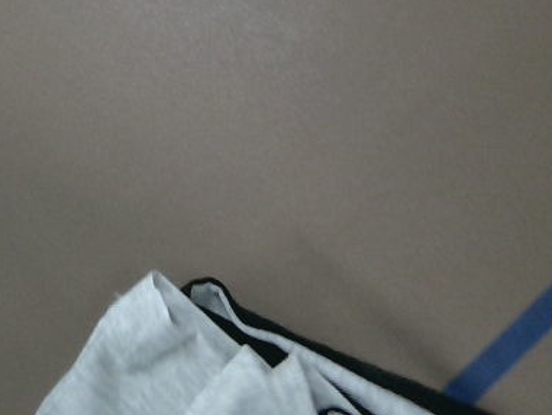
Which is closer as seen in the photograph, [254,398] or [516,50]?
[254,398]

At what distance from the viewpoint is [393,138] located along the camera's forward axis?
253 mm

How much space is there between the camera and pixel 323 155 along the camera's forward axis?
10.00 inches

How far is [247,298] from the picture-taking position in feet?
0.809

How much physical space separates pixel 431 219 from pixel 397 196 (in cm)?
1.4

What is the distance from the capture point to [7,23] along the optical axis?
275 millimetres

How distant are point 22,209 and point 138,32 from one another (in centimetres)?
8.6

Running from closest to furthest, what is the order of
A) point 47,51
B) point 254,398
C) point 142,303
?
point 254,398, point 142,303, point 47,51

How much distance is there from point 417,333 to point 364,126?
0.076 metres

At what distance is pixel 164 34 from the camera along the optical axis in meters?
0.268

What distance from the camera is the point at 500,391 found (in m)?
0.235

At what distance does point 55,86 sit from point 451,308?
0.575ft

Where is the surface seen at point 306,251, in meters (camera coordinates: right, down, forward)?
(0.011, 0.016, 0.248)

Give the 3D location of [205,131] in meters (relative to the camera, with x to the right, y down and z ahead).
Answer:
(-0.028, -0.030, 0.259)

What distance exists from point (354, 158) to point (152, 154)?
77mm

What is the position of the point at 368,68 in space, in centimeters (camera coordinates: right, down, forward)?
(3.5, -5.3, 25.9)

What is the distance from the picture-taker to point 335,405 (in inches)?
9.35

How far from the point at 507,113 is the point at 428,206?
45 mm

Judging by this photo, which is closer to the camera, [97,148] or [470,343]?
[470,343]

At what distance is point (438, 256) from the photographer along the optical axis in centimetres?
24.4

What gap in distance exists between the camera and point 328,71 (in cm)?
26.0

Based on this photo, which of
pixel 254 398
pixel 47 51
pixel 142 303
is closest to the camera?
pixel 254 398

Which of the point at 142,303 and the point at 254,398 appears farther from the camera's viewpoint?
the point at 142,303
